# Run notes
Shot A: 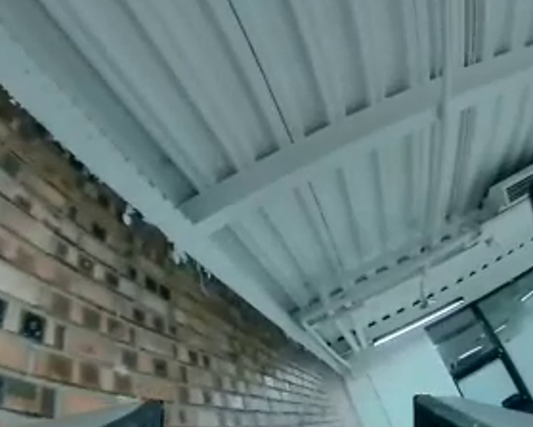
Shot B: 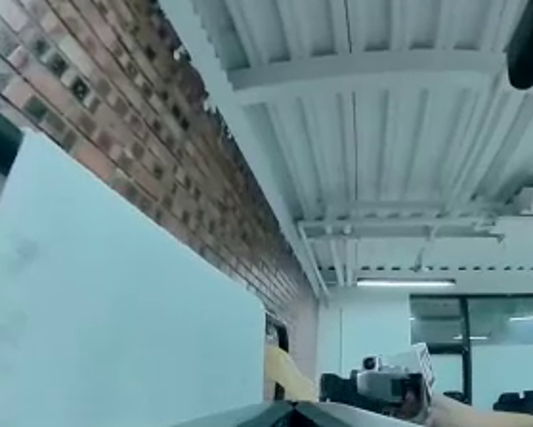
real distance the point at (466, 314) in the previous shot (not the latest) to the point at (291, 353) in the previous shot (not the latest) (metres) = 3.34
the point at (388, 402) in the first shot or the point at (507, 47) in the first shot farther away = point at (388, 402) in the first shot
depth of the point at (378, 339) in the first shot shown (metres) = 3.02
